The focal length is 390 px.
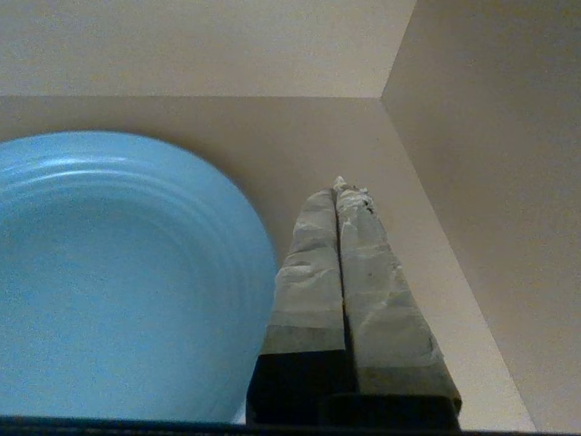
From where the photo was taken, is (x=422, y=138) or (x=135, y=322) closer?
(x=135, y=322)

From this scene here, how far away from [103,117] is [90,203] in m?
0.08

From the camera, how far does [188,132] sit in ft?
0.91

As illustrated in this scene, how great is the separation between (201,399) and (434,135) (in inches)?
8.19

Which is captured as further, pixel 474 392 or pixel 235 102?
pixel 235 102

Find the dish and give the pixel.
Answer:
(77, 273)

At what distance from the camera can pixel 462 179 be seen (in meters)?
0.23

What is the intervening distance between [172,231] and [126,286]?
0.04 m

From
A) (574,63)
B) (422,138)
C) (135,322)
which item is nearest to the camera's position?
(574,63)

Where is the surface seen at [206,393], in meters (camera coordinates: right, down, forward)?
(-0.037, 0.078, 0.171)

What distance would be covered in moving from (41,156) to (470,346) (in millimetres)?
264

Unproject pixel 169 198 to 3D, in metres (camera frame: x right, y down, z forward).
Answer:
(-0.071, -0.011, 0.230)

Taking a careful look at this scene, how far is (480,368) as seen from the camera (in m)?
0.20

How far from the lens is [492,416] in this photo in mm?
181

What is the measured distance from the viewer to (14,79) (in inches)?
10.71

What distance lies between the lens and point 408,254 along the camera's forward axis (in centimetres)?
23.3

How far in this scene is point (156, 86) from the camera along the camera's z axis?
0.29 m

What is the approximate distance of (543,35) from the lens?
0.549 feet
